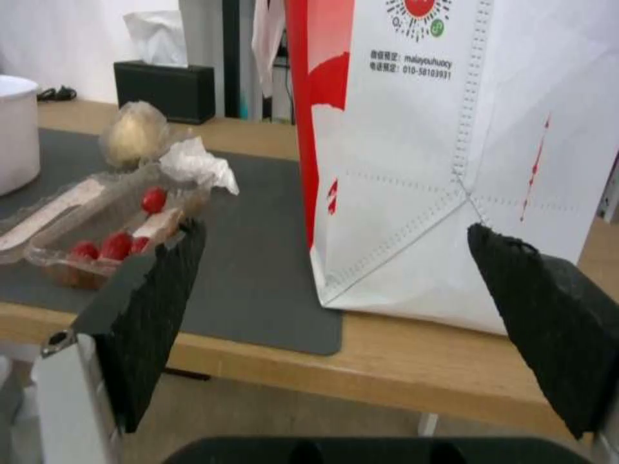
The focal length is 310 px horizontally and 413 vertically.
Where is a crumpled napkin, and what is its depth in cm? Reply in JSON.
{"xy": [196, 164], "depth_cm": 47.3}
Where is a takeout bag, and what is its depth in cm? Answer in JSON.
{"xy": [464, 161], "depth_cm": 23.4}
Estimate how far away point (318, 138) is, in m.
0.267
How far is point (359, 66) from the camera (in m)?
0.232
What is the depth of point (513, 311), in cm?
9.6
